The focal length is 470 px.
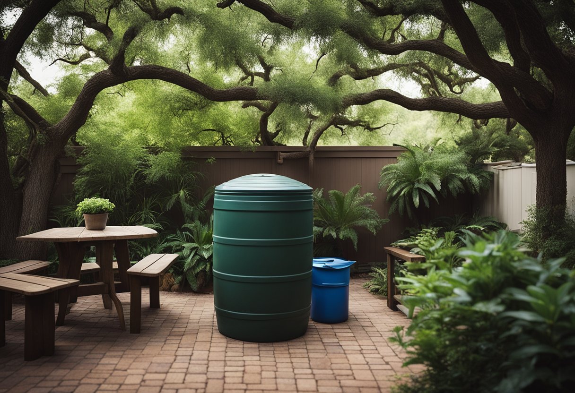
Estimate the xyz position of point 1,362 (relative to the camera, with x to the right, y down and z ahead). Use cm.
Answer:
(-236, 136, 384)

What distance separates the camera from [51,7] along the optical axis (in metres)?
6.52

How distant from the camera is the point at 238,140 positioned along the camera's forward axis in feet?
27.6

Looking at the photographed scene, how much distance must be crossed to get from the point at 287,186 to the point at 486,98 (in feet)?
26.7

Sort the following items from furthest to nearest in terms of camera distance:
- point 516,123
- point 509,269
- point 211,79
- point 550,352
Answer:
point 516,123, point 211,79, point 509,269, point 550,352

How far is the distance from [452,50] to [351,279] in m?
3.87

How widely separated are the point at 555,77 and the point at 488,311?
4.76 metres

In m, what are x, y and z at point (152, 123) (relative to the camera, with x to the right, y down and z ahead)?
(-2.40, -1.28, 8.26)

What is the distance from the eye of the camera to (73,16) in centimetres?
726

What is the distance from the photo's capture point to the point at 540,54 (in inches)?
224

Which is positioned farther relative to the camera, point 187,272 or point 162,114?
point 162,114

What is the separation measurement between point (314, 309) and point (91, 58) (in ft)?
23.7

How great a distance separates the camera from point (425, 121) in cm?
2177

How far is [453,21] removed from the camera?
5.40m

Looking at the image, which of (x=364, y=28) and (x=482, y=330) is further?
(x=364, y=28)

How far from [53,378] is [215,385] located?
1.24 metres

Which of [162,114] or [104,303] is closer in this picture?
[104,303]

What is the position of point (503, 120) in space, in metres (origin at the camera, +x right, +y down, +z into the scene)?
(5.08, -1.78, 10.98)

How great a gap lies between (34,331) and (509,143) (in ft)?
27.0

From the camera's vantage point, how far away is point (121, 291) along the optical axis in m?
5.46

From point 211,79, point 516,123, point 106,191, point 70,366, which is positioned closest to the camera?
point 70,366

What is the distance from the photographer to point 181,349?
4176 mm

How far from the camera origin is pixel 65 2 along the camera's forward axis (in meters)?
7.01
